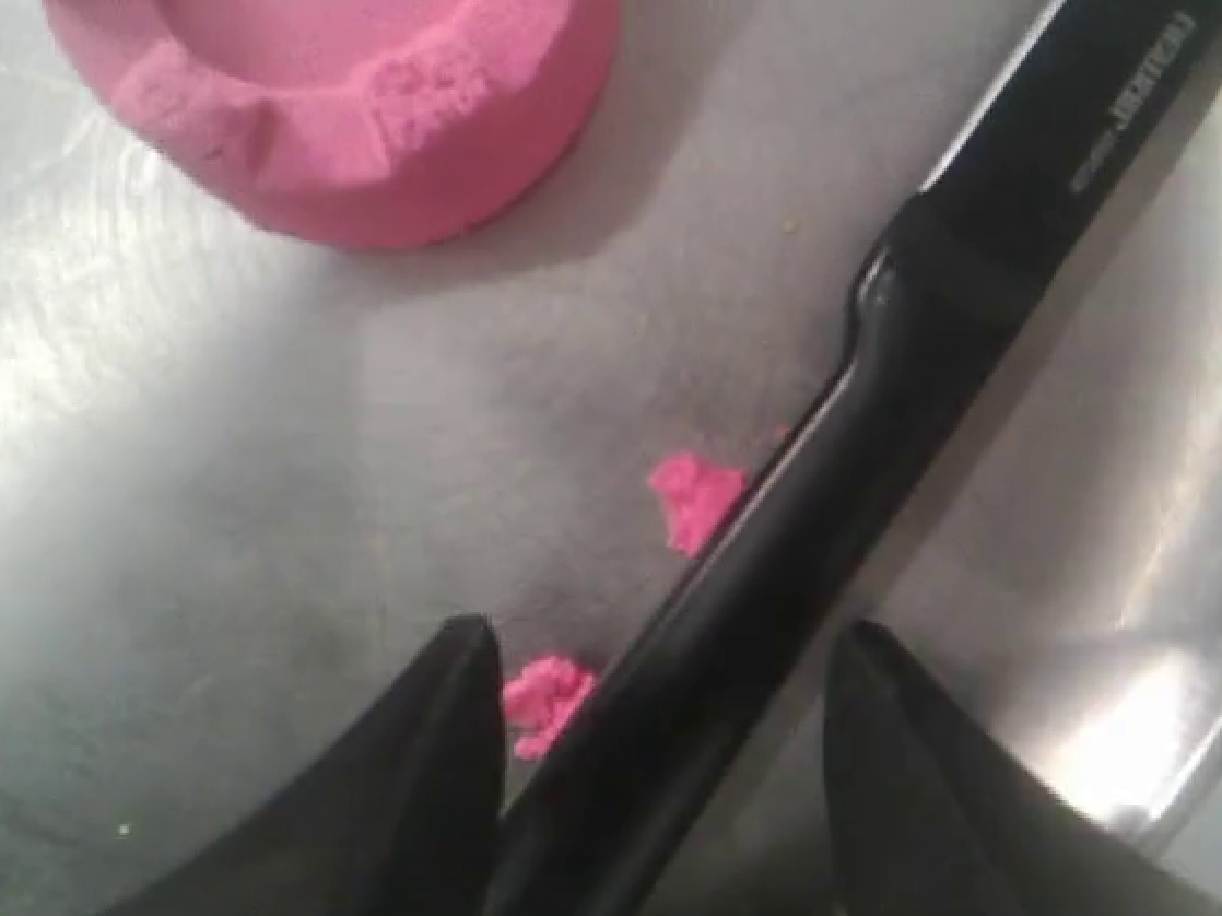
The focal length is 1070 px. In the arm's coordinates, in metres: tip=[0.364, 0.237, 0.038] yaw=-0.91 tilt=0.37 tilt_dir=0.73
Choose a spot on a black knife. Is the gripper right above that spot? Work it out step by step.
Black knife: at (847, 460)
Spot straight below the gripper: (682, 771)
Gap right in the picture ≈ 0.018 m
Gap up in the picture ≈ 0.036 m
Picture right, in the arm's axes = (cos(yaw), sin(yaw)) = (cos(-0.91), sin(-0.91)) = (0.614, -0.790)
Picture up, in the arm's axes = (-sin(yaw), cos(yaw)) = (0.790, 0.614)
Move = gap right × picture right + gap up × picture up = 0.018 × (0.614, -0.790) + 0.036 × (0.790, 0.614) = (0.039, 0.008) m
Goal = tip + move = (0.364, 0.237) + (0.039, 0.008) = (0.403, 0.245) m
Length of the move = √(0.039² + 0.008²) = 0.040 m
Lined up (within 0.02 m)? 0.040 ≥ 0.02, so no
